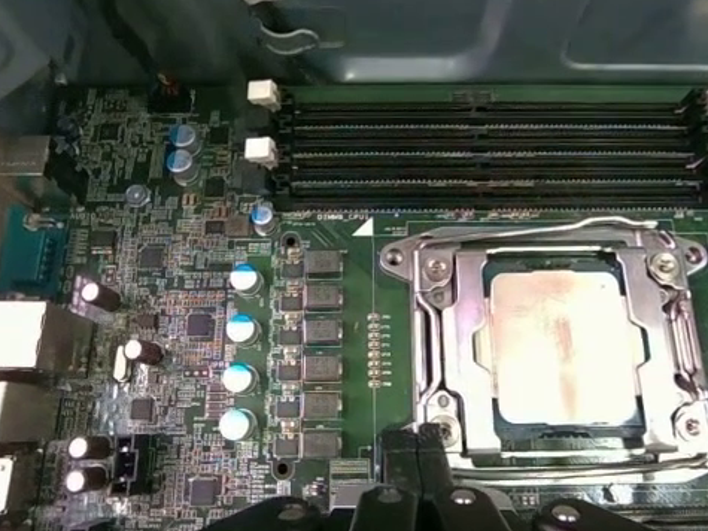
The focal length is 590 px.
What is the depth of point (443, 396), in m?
0.166
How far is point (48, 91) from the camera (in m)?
0.195
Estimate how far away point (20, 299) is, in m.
0.172
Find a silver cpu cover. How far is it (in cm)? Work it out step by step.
Pixel: (561, 375)
Edge pixels: (414, 364), (698, 345)
Size in pixels = √((698 − 414)² + (364 − 345)²) = 285 px
Real size ≈ 8.3 cm
Distance from the camera = focal length × real size / size in pixels = 590 × 8.3 / 285 = 17.2 cm
